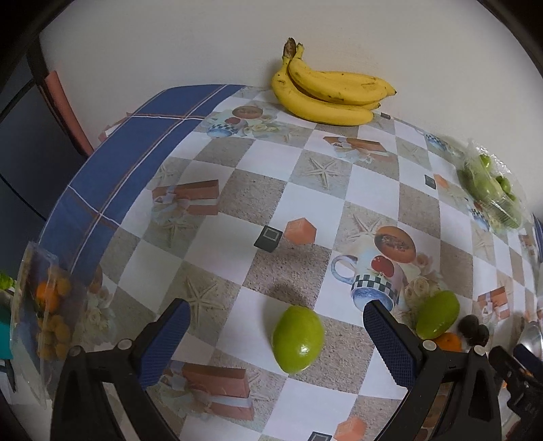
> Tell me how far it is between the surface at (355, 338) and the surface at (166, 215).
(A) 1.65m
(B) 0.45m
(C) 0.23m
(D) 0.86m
C
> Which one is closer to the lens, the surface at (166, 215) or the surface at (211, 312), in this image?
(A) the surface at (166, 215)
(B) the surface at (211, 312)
B
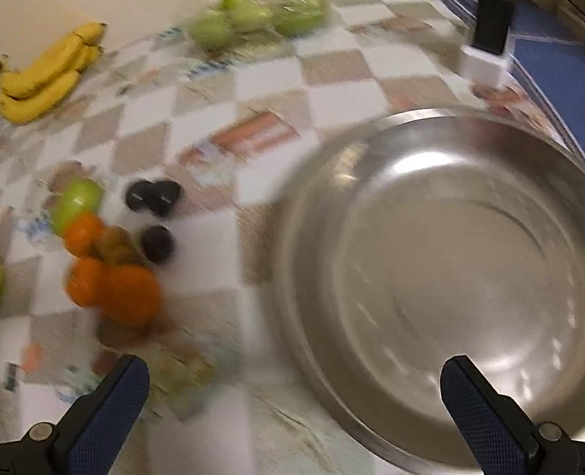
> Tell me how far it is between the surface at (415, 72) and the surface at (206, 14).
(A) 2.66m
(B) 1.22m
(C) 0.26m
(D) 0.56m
C
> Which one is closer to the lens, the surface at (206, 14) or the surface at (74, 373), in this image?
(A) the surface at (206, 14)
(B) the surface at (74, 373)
B
